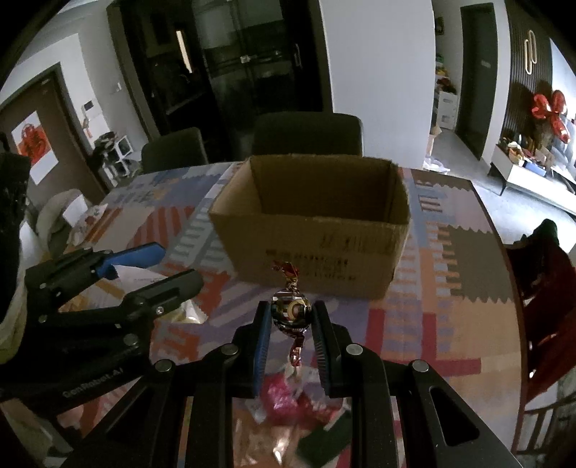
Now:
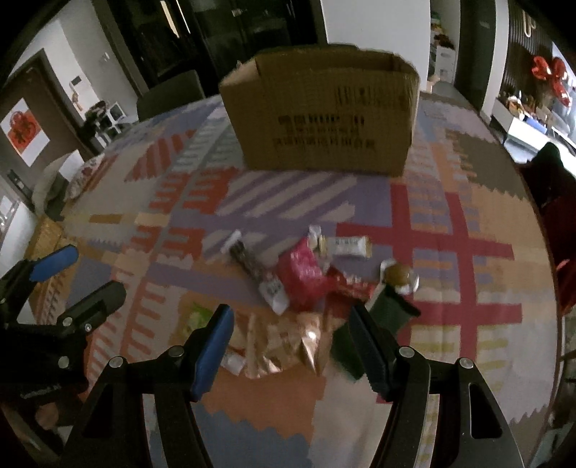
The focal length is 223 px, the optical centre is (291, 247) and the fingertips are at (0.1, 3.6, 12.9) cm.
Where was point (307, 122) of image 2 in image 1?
[292, 257]
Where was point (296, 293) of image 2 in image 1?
[272, 414]
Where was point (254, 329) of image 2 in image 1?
[240, 432]
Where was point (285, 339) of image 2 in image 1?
[261, 446]
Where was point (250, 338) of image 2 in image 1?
[236, 437]
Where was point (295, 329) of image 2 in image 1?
[268, 440]
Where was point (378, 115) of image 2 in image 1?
[362, 258]
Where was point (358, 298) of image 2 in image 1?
[320, 421]
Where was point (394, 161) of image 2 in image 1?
[375, 291]
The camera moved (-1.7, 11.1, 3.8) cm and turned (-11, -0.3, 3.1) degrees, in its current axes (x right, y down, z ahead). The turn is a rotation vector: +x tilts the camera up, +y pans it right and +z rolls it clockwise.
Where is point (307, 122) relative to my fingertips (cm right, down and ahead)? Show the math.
In image 1: (292, 257)
Lens distortion: too large to triangulate
Depth by eye ≈ 23.4 cm
Right of the camera ≈ 1.9 cm
Down from the camera ≈ -15.0 cm
Offset = (right, down, depth) − fingertips = (1.9, -15.0, 23.4) − (0.1, 3.6, 12.9) = (1.8, -18.6, 10.5) cm
If I closed now, would that point be between the fingertips? no
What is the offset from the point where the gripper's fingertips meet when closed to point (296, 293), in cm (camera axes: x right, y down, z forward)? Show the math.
In image 1: (272, 414)
Lens distortion: too large to triangulate
Depth by eye ≈ 20.4 cm
Right of the camera = (x − centre x) × depth / focal length = (296 − 291) × 20.4 / 223 = 0.5 cm
Down from the camera = (y − centre y) × depth / focal length = (293 − 247) × 20.4 / 223 = 4.2 cm
Offset = (right, down, depth) − fingertips = (0.5, 4.2, 20.4) − (0.1, 3.6, 12.9) = (0.4, 0.6, 7.5) cm
If I closed now, would that point be between the fingertips? no
